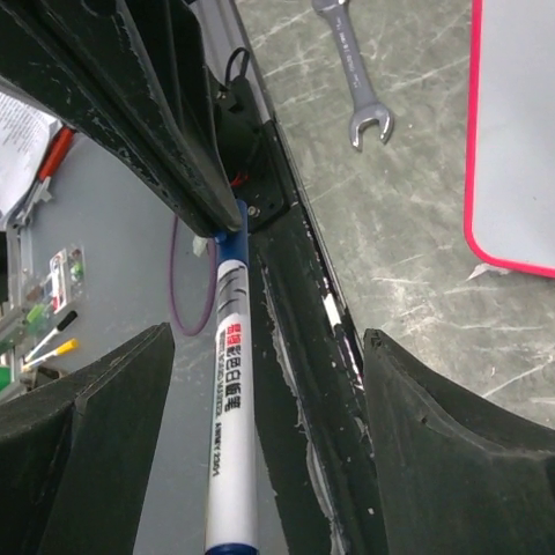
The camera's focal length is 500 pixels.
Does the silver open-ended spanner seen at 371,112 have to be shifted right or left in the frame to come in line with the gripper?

left

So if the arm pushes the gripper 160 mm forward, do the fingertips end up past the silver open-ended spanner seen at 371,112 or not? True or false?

False

